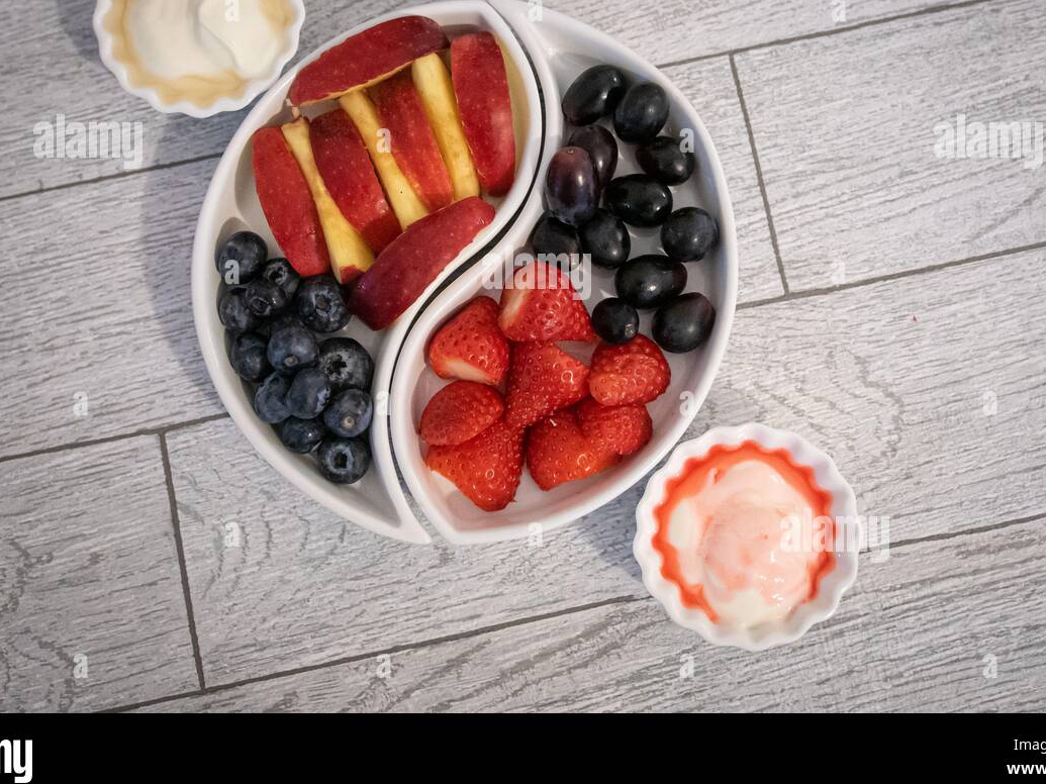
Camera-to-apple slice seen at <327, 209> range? ~54.7 cm
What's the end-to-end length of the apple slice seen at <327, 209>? ~6.5 cm
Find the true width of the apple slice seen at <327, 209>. ~2.6 cm
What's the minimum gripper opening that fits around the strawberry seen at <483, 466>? ~3.5 cm
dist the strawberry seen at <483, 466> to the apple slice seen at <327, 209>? ~11.4 cm
